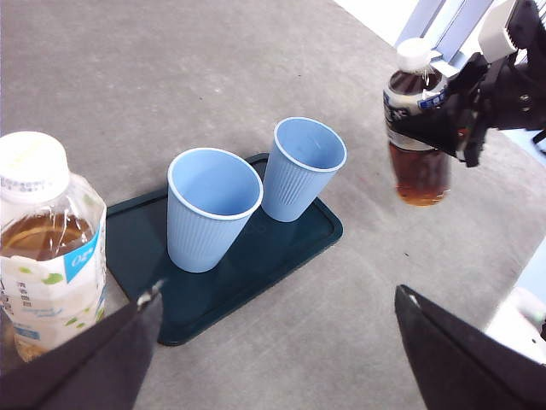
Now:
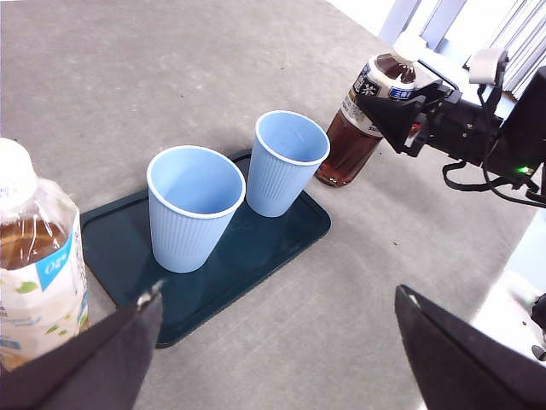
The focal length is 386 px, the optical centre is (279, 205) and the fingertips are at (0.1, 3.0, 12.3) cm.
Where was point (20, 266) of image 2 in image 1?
[49, 257]
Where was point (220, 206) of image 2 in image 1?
[238, 208]
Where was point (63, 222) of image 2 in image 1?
[91, 217]
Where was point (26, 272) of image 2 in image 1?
[54, 263]
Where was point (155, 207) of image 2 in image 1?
[174, 207]
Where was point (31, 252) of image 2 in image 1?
[60, 244]
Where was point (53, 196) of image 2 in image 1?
[82, 192]
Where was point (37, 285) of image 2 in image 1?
[62, 277]
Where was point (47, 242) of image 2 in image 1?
[76, 235]
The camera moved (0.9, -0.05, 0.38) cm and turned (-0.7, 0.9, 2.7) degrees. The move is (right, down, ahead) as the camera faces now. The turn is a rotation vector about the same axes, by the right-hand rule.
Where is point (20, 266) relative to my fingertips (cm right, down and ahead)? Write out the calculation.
In image 1: (49, 257)
Lens distortion: small
Without the rotation = (49, 257) rotated by (0.7, -0.9, -2.7) degrees = (44, 264)
Disparity in x = 44 - 20 = 24 px
Pixels from centre = 44 - 279 = -235 px
Depth = (focal length * move right - pixels from centre * move ahead) / disparity = (386 * 0.9 - (-235) * 0.38) / 24 = (347.4 - (-89.3)) / 24 = 436.7 / 24 = 18.2 cm
Right of the camera = (x - centre x) * depth / focal length = (20 - 279) * 18.2 / 386 = -12.2 cm
Down from the camera = (y - centre y) * depth / focal length = (266 - 205) * 18.2 / 386 = 2.9 cm
From the fingertips = (right, down, depth) - fingertips = (-12.2, 2.9, 18.2) - (0.1, 3.0, 12.3) = (-12.3, -0.1, 5.9) cm
Between the fingers? no
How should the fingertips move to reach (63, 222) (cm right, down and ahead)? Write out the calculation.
In image 1: (91, 217)
Lens distortion: small
Without the rotation = (91, 217) rotated by (0.7, -0.9, -2.7) degrees = (84, 221)
Disparity in x = 84 - 63 = 21 px
Pixels from centre = 84 - 279 = -195 px
Depth = (focal length * move right - pixels from centre * move ahead) / disparity = (386 * 0.9 - (-195) * 0.38) / 21 = (347.4 - (-74.1)) / 21 = 421.5 / 21 = 20.1 cm
Right of the camera = (x - centre x) * depth / focal length = (63 - 279) * 20.1 / 386 = -11.2 cm
Down from the camera = (y - centre y) * depth / focal length = (222 - 205) * 20.1 / 386 = 0.9 cm
From the fingertips = (right, down, depth) - fingertips = (-11.2, 0.9, 20.1) - (0.1, 3.0, 12.3) = (-11.3, -2.1, 7.8) cm
Between the fingers? no
